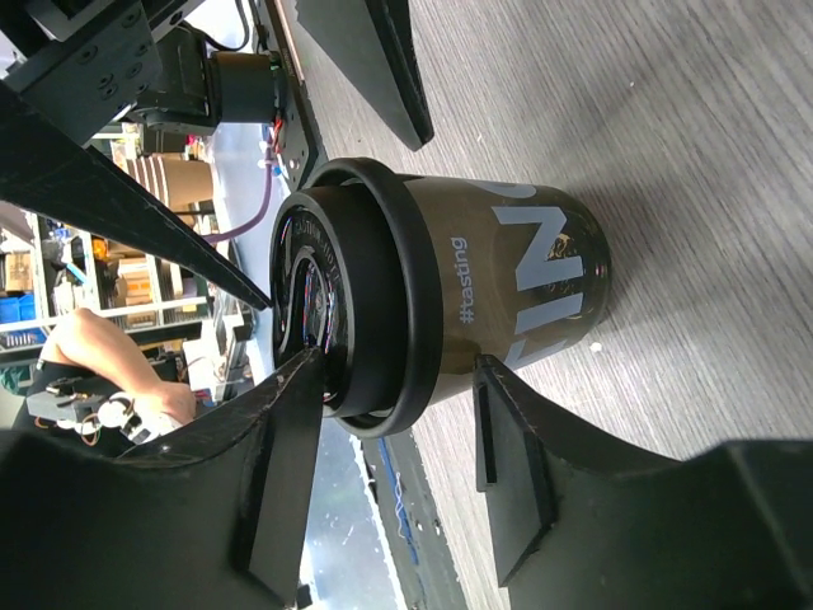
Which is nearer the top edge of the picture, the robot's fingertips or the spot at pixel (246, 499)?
the robot's fingertips
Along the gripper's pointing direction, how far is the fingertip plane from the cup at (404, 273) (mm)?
5 millimetres
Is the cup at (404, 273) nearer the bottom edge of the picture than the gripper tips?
no
